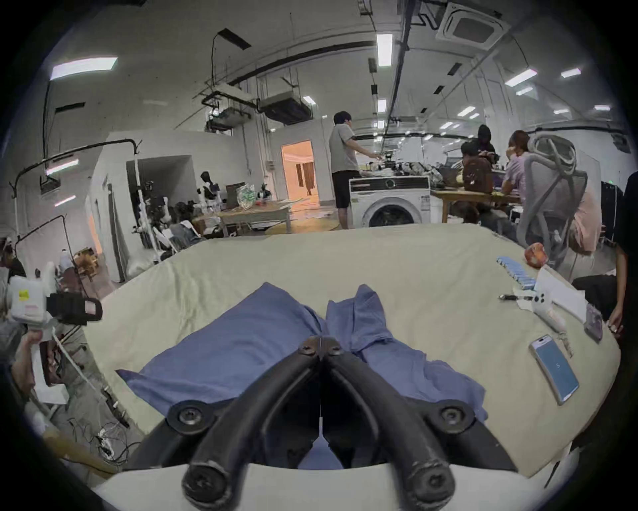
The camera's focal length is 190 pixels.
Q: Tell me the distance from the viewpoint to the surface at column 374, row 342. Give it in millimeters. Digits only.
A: 278
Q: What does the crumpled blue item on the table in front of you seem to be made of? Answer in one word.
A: Fabric
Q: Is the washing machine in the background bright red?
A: No, the washing machine is white.
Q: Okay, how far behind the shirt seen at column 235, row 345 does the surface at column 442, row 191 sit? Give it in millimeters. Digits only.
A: 756
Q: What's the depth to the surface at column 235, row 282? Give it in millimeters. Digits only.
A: 589
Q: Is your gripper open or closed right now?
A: It looks closed
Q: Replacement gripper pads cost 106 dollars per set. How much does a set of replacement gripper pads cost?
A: 106 dollars
